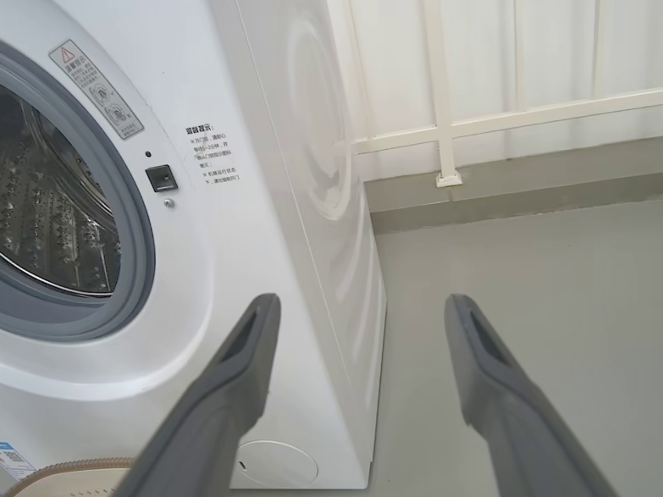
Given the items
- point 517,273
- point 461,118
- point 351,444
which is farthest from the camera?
point 461,118

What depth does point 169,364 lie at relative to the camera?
47.1 cm

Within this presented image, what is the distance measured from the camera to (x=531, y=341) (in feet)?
2.233

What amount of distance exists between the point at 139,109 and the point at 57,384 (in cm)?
38.6

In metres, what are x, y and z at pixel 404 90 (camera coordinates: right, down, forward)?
(0.183, -0.396, 1.012)

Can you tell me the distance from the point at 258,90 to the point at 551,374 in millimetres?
585

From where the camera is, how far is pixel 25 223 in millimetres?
587

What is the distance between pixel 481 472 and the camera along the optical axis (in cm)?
52.6

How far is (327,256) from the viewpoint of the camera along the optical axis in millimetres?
461

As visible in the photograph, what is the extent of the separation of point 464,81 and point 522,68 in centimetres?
13.4

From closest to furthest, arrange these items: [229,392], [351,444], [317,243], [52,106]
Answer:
[229,392]
[52,106]
[317,243]
[351,444]

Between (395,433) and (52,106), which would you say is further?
(395,433)

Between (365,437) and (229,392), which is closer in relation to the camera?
(229,392)

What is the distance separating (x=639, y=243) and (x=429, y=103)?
56.5cm

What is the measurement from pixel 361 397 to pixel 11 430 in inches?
18.92

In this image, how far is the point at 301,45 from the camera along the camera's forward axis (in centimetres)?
42.1

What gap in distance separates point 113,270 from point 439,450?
0.502 metres

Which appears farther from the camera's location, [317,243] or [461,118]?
[461,118]

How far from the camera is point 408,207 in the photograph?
1.045m

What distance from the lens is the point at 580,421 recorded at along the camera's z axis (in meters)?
0.548

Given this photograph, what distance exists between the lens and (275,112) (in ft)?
1.158

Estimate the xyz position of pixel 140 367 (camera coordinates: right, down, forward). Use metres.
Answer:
(-0.220, 0.138, 0.488)

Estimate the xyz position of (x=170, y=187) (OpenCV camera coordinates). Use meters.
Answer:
(-0.138, -0.053, 0.361)
